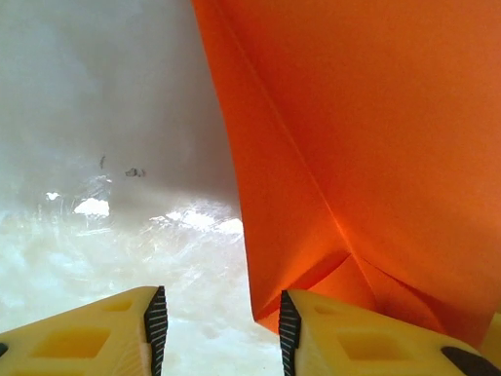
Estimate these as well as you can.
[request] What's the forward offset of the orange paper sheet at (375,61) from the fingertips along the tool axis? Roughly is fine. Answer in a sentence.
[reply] Ignoring sideways offset, the orange paper sheet at (375,61) is ahead of the fingertips along the gripper's axis by 3 centimeters.
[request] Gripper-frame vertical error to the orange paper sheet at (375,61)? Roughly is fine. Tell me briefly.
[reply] Move 5 centimeters up.
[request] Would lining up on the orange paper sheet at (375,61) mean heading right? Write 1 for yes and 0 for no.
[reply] 1
